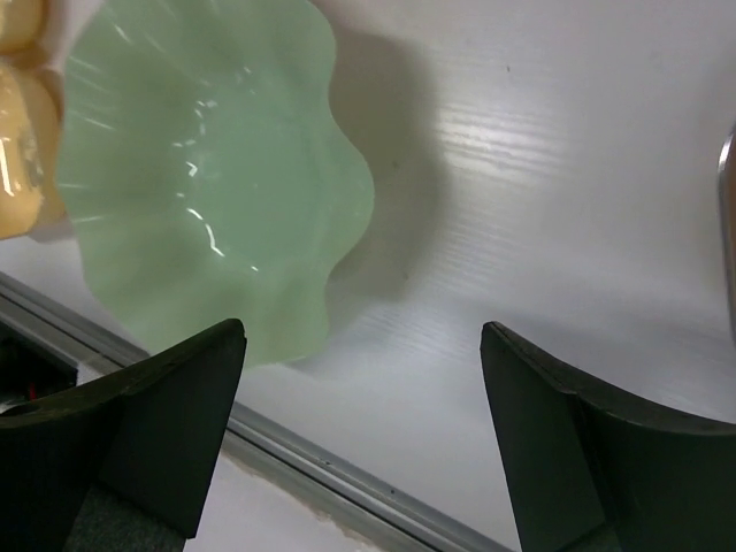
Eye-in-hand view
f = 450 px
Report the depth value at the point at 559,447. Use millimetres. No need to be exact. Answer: Roughly 84 mm.
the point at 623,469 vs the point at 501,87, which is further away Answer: The point at 501,87.
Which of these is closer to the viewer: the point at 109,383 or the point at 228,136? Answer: Pretty sure it's the point at 109,383.
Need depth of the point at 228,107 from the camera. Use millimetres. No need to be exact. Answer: Roughly 297 mm.
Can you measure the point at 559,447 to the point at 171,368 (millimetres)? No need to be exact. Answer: Approximately 81 mm.
